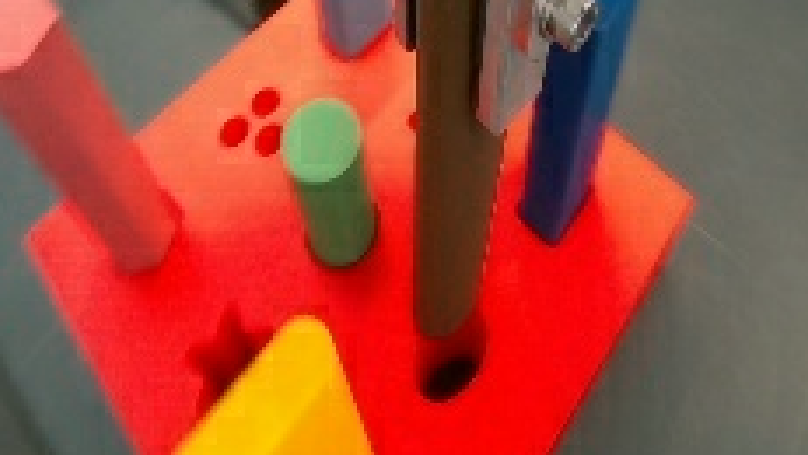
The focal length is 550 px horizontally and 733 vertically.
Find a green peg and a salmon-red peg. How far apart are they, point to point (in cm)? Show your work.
Green peg: at (327, 183), depth: about 21.1 cm
Salmon-red peg: at (85, 131), depth: about 20.0 cm
Offset in the image plane: about 8.8 cm
Depth offset = 21.1 - 20.0 = 1.1 cm
Straight-line distance = sqrt(offset in the image plane^2 + depth offset^2) = sqrt(8.8^2 + 1.1^2) = 8.9 cm
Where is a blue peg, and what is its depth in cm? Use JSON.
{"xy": [571, 110], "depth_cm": 19.8}
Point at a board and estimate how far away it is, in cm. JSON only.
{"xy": [585, 313], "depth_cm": 23.7}
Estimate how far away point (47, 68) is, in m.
0.18
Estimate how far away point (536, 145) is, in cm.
22.2
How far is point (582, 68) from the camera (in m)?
0.18
